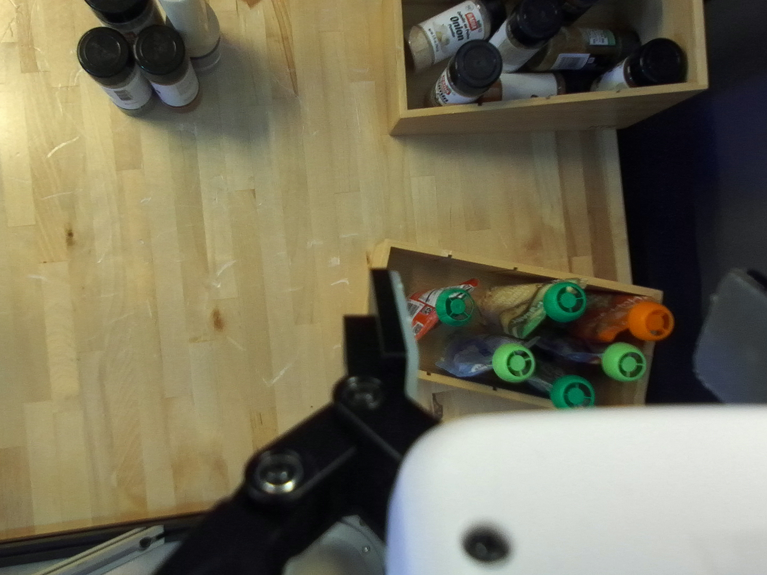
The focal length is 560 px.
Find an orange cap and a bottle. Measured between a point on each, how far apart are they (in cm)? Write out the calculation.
Orange cap: pixel (650, 318), depth ≈ 45.0 cm
Bottle: pixel (103, 56), depth ≈ 47.9 cm
Gap in the image plane ≈ 50.4 cm
Depth gap = 47.9 - 45.0 = 2.9 cm
Distance = √(gap in the image plane² + depth gap²) = √(50.4² + 2.9²) = 50.5 cm
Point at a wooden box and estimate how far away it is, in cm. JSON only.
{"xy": [526, 114], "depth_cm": 56.0}
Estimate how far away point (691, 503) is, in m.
0.071
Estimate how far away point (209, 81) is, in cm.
59.4
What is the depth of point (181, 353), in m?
0.586
